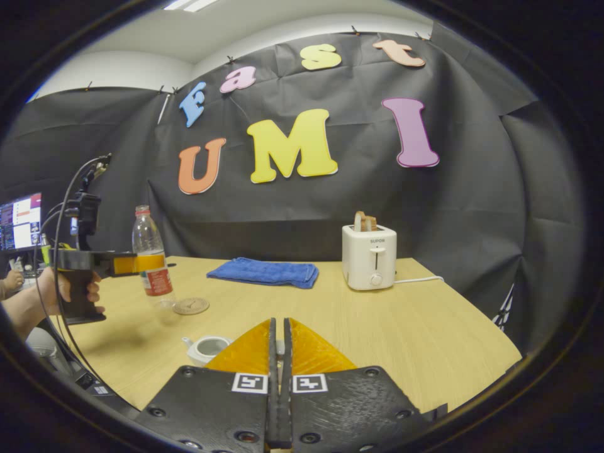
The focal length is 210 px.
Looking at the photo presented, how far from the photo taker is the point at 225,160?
0.83 metres

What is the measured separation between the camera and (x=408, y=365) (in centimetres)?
18.1

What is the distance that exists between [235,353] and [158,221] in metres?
1.16

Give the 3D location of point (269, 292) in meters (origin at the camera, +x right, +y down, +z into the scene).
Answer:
(-0.082, 0.195, 0.491)

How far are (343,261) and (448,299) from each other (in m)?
0.35

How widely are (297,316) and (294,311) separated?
0.89 inches

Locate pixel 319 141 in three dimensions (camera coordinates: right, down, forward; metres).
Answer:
(0.069, -0.356, 0.678)

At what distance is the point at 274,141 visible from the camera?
2.460 feet

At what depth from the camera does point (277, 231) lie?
2.467ft

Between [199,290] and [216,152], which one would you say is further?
[216,152]

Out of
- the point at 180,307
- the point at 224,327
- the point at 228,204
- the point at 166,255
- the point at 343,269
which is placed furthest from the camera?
the point at 166,255

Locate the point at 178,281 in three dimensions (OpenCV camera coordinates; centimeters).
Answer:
(-39.7, 20.3, 54.0)

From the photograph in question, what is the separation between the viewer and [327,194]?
2.246 ft

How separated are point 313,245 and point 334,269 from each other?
0.445ft

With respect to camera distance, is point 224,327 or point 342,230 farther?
point 342,230

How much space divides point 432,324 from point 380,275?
196 mm

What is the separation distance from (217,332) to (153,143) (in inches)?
53.06

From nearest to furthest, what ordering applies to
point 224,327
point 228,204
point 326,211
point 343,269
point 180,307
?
point 224,327 → point 180,307 → point 343,269 → point 326,211 → point 228,204

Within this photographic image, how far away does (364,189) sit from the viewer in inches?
25.05

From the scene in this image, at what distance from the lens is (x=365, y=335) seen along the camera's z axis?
280 mm

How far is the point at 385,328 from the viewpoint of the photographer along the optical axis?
29.0 centimetres

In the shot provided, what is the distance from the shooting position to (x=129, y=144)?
0.80m

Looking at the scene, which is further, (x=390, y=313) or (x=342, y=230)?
(x=342, y=230)
